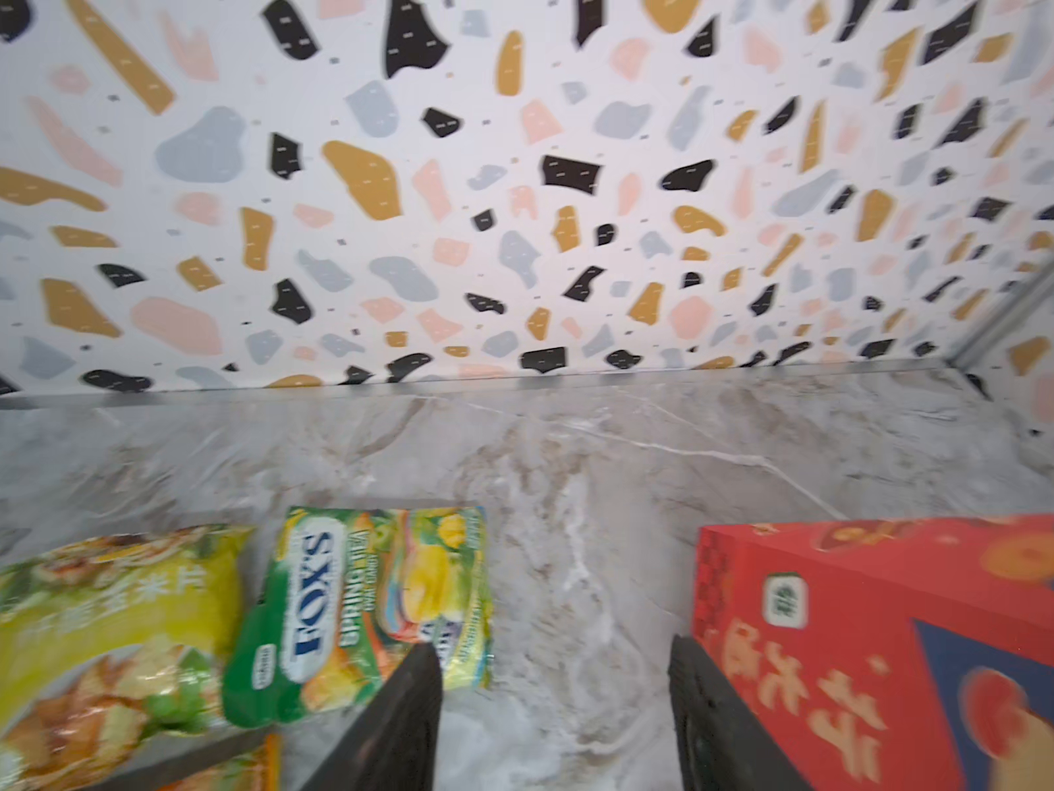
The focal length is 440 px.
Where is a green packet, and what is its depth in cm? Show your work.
Pixel: (375, 583)
Edges: (246, 616), (489, 617)
Size in the image = sqrt((489 - 246)**2 + (617 - 616)**2) = 243 px
Actual size ~ 15.0 cm
Depth = focal length * actual size / size in the image = 440 * 15.0 / 243 = 27.2 cm
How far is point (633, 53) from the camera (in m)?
0.305
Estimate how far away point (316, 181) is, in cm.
30.4
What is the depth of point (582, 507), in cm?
39.8
